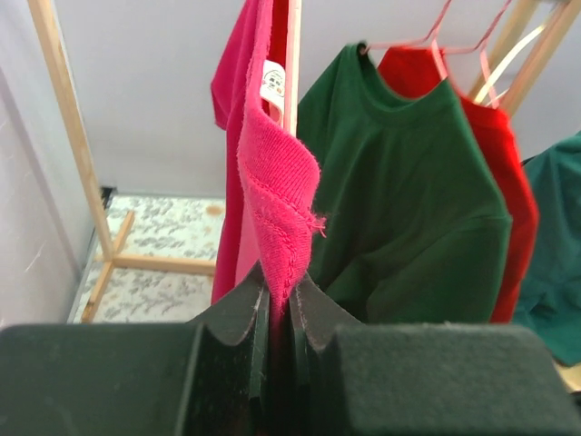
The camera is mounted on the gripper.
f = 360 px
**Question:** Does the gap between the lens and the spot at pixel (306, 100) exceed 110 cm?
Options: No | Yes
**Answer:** No

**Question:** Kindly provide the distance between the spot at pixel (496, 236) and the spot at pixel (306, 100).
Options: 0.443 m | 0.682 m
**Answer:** 0.443 m

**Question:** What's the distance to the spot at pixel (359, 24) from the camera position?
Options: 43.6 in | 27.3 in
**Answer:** 27.3 in

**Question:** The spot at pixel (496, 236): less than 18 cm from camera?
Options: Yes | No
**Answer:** No

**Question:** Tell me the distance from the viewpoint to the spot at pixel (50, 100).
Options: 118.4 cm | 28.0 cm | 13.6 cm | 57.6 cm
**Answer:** 57.6 cm

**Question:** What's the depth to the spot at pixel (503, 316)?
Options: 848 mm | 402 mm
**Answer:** 402 mm

